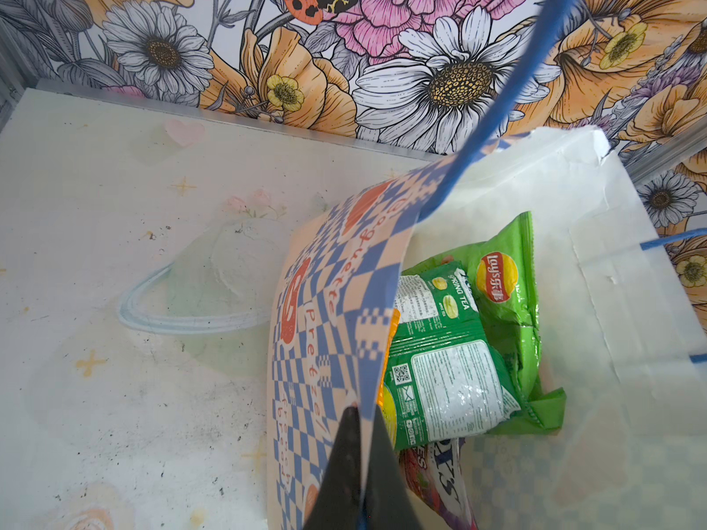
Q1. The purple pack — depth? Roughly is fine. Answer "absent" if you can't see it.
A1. 26 cm

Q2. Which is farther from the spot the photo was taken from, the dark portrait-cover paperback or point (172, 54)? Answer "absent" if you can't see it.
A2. absent

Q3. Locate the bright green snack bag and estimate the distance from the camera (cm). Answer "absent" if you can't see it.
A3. (502, 294), 23 cm

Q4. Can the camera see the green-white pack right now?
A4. Yes

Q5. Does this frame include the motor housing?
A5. No

